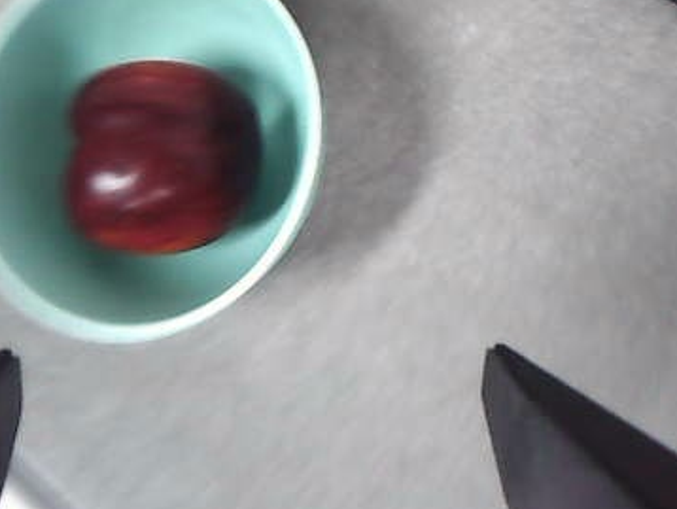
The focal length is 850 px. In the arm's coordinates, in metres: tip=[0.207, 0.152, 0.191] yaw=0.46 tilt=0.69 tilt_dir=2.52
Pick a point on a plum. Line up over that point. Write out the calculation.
Plum: pixel (159, 154)
Spot straight below the gripper: (431, 373)
Gap right in the image ≈ -0.070 m
Gap up in the image ≈ 0.063 m
Image right, in the arm's axes = (cos(yaw), sin(yaw)) = (cos(0.46), sin(0.46)) = (0.896, 0.444)
Image up, in the arm's axes = (-sin(yaw), cos(yaw)) = (-0.444, 0.896)
Move = gap right × image right + gap up × image up = -0.070 × (0.896, 0.444) + 0.063 × (-0.444, 0.896) = (-0.091, 0.025) m
New position = tip + move = (0.207, 0.152) + (-0.091, 0.025) = (0.116, 0.177) m
Distance to move = √((-0.091)² + 0.025²) = 0.094 m
Lined up already (within 0.02 m)? 0.094 ≥ 0.02, so no
